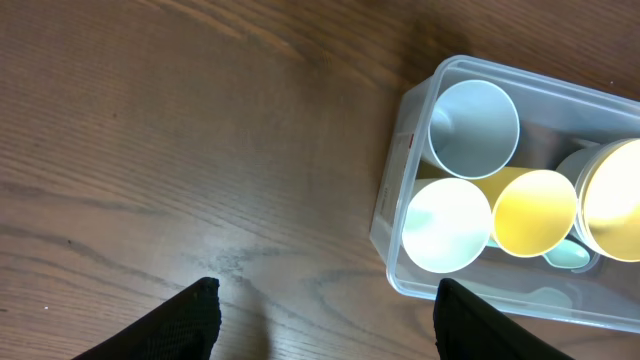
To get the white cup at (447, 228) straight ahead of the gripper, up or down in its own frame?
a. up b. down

b.

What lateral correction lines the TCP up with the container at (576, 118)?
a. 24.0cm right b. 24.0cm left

a.

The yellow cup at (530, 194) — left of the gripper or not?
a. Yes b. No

b.

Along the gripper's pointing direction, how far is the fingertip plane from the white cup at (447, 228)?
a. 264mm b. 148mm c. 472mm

b.

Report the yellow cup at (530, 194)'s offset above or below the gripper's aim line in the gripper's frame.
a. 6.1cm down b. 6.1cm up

a.

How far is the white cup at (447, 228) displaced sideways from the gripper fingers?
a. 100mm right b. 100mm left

a.

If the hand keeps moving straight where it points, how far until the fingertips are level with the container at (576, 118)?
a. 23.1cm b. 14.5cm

a.

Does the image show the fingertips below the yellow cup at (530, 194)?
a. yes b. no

a.

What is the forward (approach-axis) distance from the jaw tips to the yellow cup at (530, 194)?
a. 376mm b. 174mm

b.

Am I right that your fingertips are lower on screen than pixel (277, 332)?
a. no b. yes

a.

